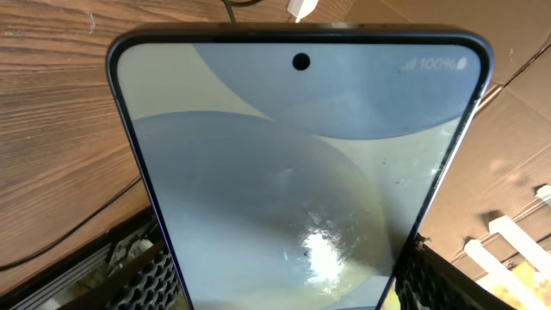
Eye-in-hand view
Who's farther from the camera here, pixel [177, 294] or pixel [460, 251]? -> Pixel [460, 251].
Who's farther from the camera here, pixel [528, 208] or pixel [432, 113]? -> Pixel [528, 208].
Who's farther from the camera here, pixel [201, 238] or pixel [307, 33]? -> Pixel [201, 238].
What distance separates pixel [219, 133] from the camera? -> 65mm.
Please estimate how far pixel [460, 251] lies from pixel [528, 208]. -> 228mm.
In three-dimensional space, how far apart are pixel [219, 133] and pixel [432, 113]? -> 48mm.
